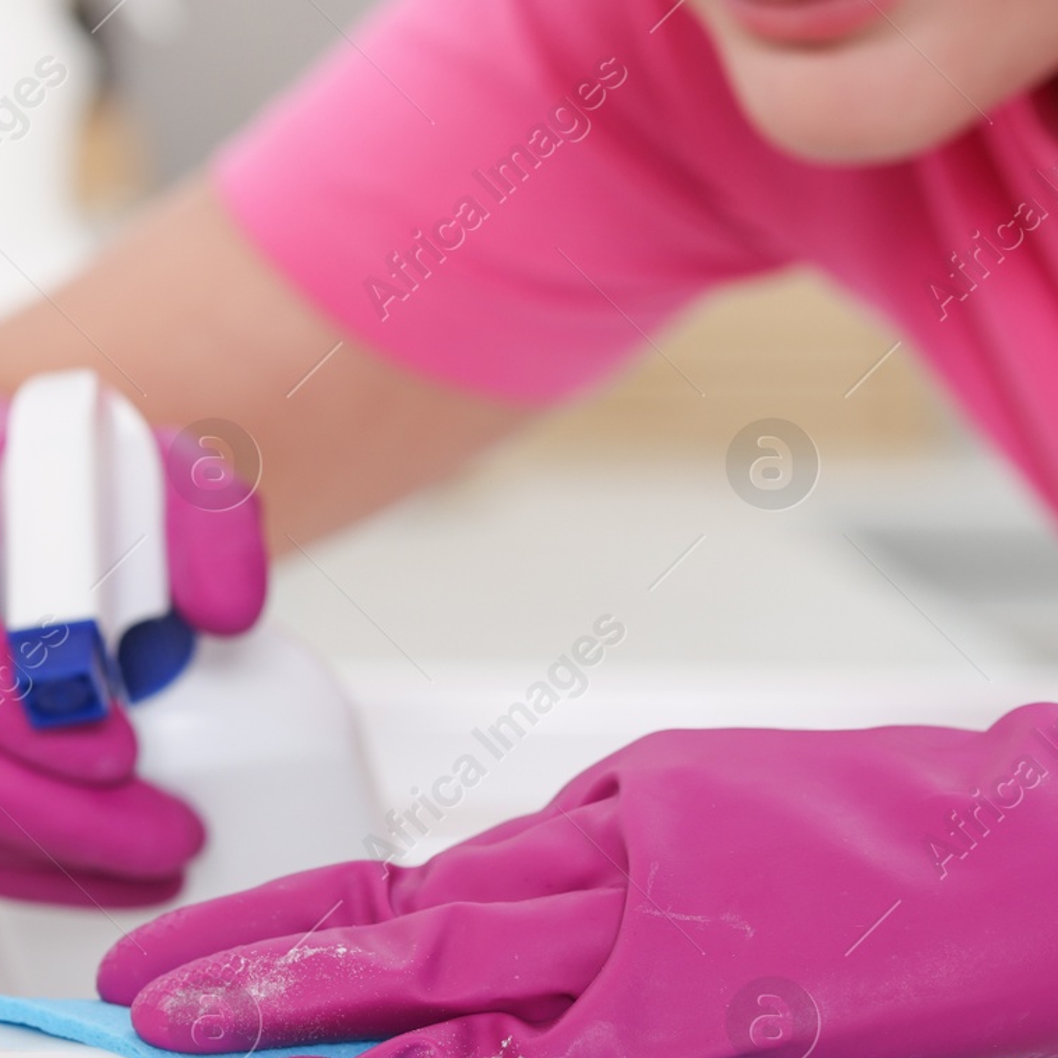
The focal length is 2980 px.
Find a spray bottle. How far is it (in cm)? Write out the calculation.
Location: (155, 670)
Endpoints: (35, 380), (236, 889)
Apparent span = √((236 - 35)² + (889 - 380)²) = 547 px
Physical span ≈ 11.9 cm
Depth = focal length · physical span / apparent span = 2980 · 11.9 / 547 = 64.8 cm
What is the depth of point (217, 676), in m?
0.658
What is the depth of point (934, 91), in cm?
67.7
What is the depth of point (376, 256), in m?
0.821
